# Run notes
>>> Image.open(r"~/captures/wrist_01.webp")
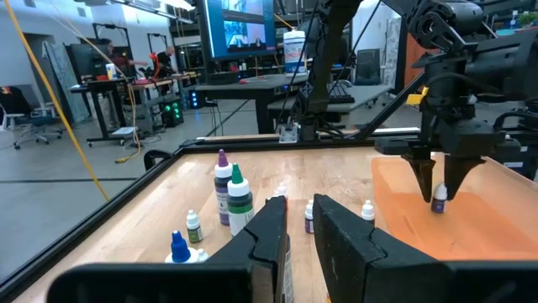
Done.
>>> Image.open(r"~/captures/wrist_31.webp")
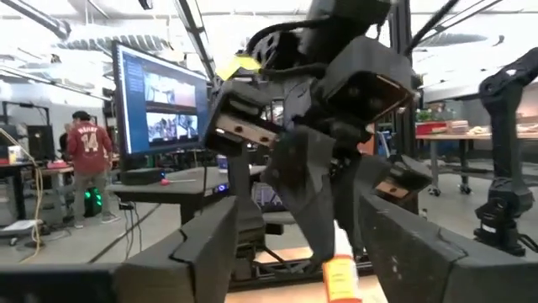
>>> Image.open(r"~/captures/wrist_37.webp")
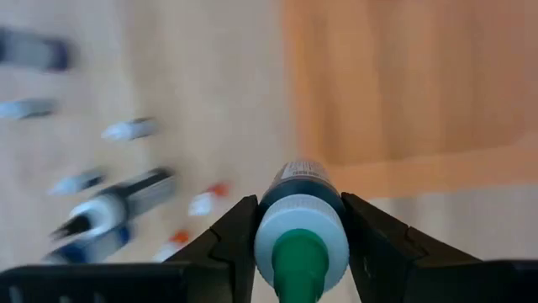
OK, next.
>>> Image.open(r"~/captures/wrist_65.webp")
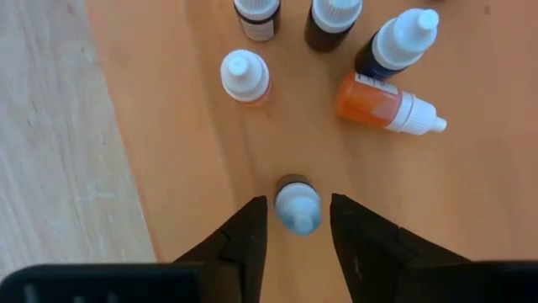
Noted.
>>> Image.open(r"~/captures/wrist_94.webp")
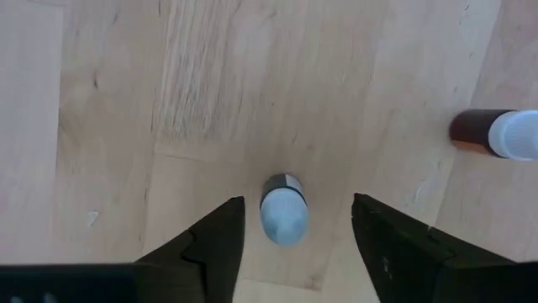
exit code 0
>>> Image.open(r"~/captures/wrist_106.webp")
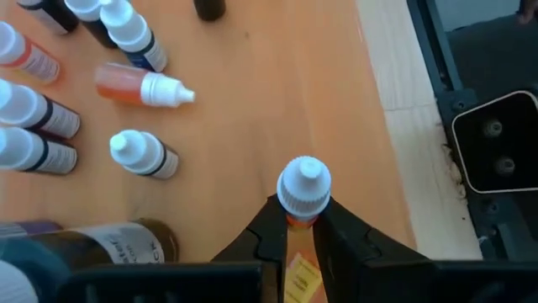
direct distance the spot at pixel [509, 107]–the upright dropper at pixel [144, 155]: 16 centimeters.
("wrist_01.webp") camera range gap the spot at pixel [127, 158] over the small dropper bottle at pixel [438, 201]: 285 centimeters.
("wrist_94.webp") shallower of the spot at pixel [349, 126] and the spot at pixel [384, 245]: The spot at pixel [384, 245].
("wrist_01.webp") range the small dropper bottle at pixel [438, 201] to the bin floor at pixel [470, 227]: 5 centimeters.
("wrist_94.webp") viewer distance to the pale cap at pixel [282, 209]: 9 centimeters.
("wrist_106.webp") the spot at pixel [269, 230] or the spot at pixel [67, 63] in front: The spot at pixel [269, 230].
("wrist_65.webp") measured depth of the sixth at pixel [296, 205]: 9 centimeters.
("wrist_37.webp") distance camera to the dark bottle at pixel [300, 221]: 7 centimeters.
